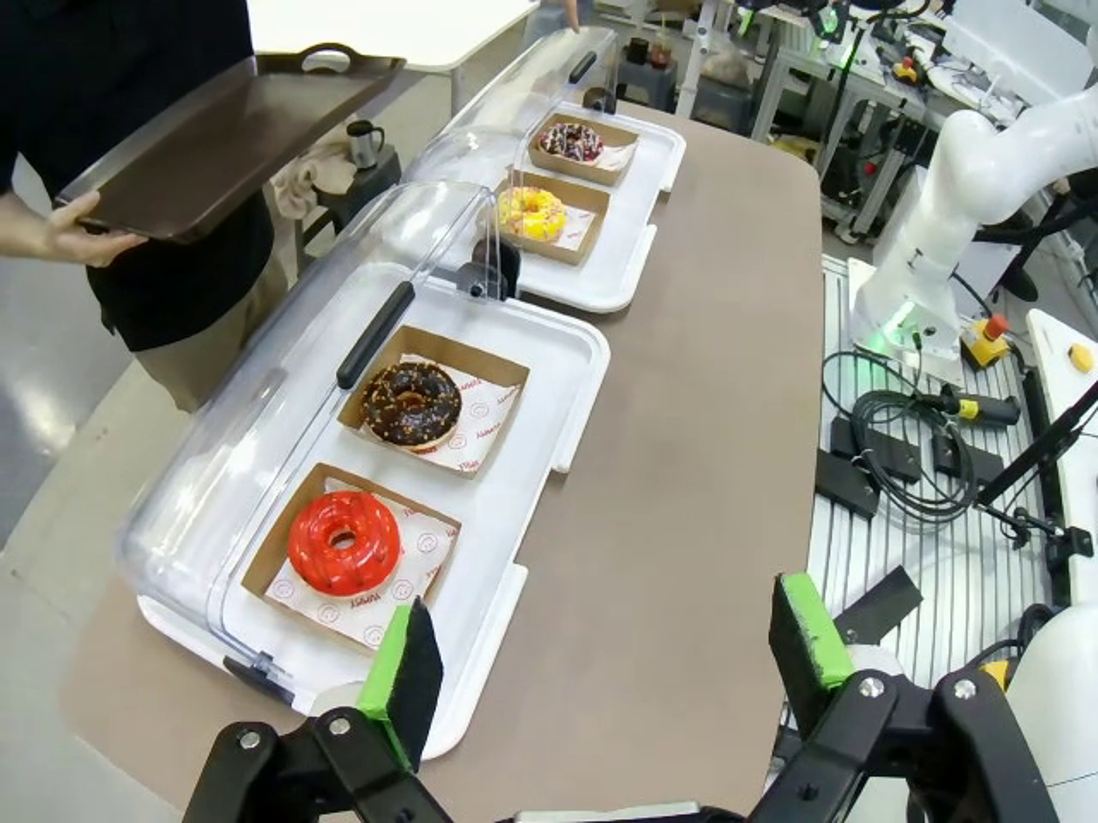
(1) In a depth map coloured red for near and blue for far, would the yellow sprinkled donut seen at 532,213 be bluer than the red-glazed donut seen at 340,515?
Solution: Yes
(2) In a right-to-left scan of the image, is the red-glazed donut seen at 340,515 met before or after the midpoint?
Solution: After
